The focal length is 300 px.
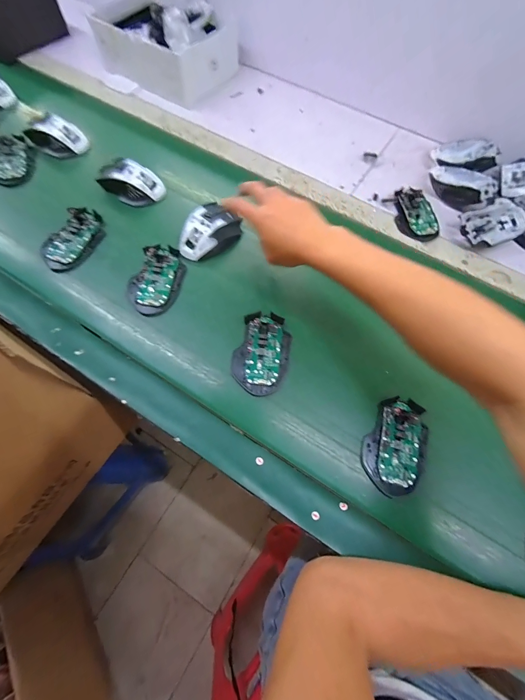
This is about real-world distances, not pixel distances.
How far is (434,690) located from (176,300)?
2.074ft

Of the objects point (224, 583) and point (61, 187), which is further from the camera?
point (224, 583)

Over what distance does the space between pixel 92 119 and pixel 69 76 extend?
0.528ft

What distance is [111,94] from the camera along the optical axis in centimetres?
62.9

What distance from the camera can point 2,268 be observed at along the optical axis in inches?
17.80

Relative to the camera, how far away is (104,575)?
905mm

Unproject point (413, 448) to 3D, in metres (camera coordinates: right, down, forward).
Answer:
(0.185, 0.121, 0.362)

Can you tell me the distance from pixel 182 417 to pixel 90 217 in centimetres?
36.7

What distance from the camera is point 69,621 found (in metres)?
0.706

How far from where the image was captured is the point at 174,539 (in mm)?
939

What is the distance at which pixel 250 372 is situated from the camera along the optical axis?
393 millimetres

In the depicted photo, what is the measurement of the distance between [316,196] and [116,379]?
45.1cm

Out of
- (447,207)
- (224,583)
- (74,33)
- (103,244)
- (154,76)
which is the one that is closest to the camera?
(103,244)

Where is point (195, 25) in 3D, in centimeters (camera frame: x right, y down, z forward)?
(-13.9, -67.4, 61.4)

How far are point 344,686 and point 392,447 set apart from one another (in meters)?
0.219

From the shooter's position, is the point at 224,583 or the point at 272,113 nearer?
the point at 272,113

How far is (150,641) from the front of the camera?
0.838 m

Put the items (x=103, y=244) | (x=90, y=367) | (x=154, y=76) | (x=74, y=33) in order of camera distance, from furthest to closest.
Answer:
(x=74, y=33) > (x=154, y=76) > (x=103, y=244) > (x=90, y=367)

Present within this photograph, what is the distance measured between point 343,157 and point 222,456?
0.593m

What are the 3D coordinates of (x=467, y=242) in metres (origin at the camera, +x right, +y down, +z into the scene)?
(0.341, -0.178, 0.492)

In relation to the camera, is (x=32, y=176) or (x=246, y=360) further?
(x=32, y=176)

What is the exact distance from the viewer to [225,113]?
61.4cm

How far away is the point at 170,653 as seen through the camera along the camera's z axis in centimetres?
83.1
